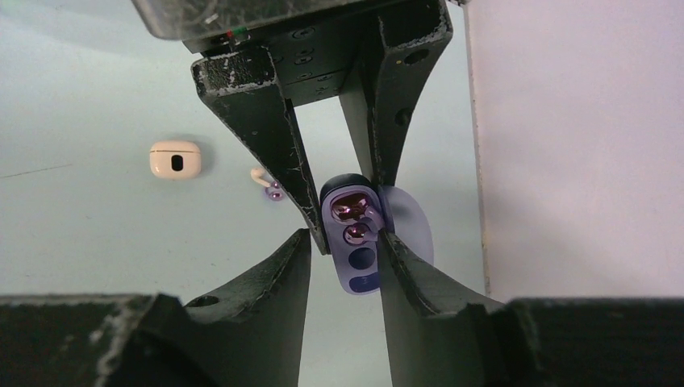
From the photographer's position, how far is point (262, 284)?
0.085 meters

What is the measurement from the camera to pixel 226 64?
9.5 centimetres

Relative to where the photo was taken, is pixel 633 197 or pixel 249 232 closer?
pixel 249 232

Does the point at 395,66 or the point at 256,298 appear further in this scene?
the point at 395,66

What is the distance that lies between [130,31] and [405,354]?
47.7cm

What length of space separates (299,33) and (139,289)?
377 mm

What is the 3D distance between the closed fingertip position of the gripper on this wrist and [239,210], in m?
0.318

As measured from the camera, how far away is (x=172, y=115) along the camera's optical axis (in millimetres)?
415

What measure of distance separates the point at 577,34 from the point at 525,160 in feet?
0.716

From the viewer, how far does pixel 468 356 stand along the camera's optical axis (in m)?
0.050

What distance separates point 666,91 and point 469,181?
0.303 m

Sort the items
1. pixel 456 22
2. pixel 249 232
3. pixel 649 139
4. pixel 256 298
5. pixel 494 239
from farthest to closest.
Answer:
pixel 456 22 > pixel 494 239 > pixel 649 139 > pixel 249 232 > pixel 256 298

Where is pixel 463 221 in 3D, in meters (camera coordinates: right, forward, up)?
(0.220, 0.643, -0.049)

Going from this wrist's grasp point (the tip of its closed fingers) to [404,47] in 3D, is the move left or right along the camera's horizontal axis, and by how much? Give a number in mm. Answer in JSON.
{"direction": "right", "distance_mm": 17}

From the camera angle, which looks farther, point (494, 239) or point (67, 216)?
point (494, 239)

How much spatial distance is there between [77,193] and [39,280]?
9.1cm

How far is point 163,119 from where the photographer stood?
0.409 meters

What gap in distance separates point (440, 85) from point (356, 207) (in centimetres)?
58.1

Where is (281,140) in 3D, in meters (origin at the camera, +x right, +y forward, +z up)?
(-0.022, 0.122, 0.019)

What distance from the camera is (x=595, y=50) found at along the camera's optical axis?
0.538 meters

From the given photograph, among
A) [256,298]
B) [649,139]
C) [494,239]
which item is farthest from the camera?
[494,239]

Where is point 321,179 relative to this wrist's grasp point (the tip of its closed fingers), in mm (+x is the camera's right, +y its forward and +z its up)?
(-33, 355, 40)

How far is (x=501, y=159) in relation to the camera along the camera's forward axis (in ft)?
2.187

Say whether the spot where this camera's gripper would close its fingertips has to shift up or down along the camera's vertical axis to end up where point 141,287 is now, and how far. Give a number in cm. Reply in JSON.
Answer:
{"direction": "down", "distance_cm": 8.3}

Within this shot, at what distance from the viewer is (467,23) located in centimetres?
74.4

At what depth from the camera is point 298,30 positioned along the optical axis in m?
0.095

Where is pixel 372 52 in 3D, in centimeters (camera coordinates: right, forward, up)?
(0.8, 10.7, 4.4)
